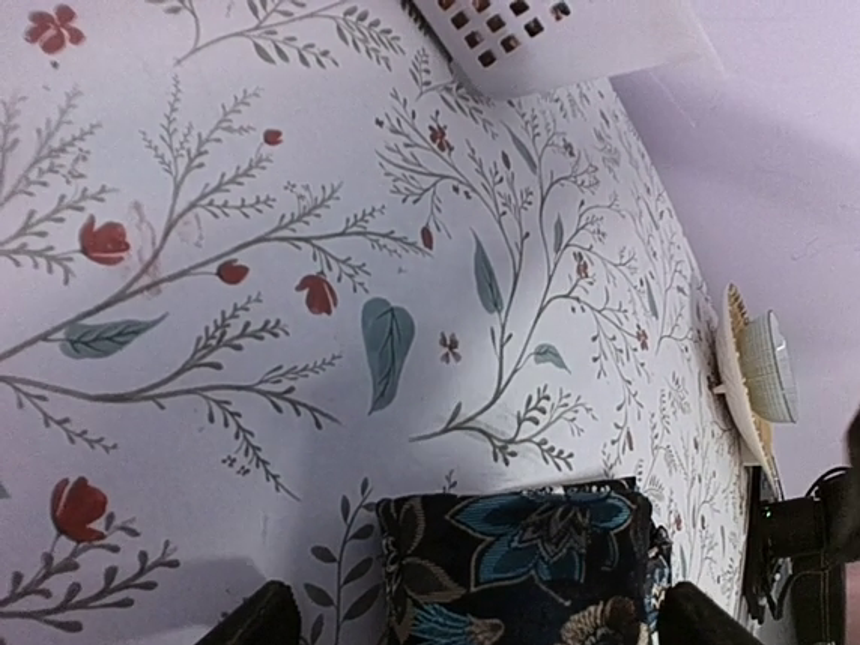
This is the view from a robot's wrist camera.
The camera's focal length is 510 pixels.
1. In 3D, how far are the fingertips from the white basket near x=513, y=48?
Something like 20.1 cm.
